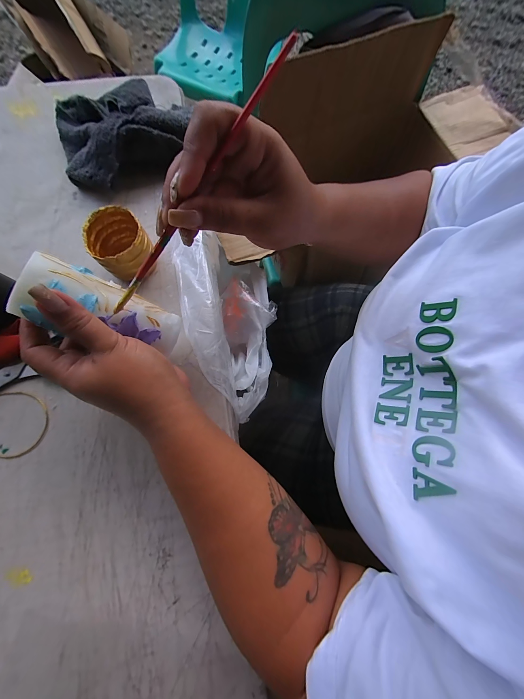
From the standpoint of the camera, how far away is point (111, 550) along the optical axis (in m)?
0.225

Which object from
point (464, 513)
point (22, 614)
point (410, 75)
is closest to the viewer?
point (464, 513)

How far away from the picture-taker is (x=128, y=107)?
28.6cm

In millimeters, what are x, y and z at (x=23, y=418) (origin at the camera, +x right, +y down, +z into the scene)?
(-238, 69, 254)

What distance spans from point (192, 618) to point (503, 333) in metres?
0.318

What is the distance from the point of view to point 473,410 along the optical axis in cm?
15.6

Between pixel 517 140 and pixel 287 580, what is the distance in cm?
36.9

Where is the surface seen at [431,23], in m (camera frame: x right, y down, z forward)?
(0.279, -0.536, 0.419)

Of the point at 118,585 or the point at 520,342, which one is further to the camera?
the point at 118,585

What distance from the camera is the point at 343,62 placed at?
0.414 m

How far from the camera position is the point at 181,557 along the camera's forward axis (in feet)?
0.739

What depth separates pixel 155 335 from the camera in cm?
21.2

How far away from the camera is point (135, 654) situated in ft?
0.676

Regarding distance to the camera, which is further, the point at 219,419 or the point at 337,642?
the point at 219,419

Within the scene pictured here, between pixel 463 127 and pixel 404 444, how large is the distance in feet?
2.277

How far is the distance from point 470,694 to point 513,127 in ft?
2.700

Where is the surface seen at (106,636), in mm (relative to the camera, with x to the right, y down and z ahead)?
(-127, 233, 207)

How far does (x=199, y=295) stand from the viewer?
289mm

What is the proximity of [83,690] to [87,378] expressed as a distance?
0.250 m

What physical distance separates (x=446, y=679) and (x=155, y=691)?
220 mm

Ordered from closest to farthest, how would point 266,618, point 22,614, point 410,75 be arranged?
point 266,618 < point 22,614 < point 410,75

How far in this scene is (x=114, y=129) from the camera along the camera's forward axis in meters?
0.282

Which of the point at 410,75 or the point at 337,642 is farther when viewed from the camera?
the point at 410,75
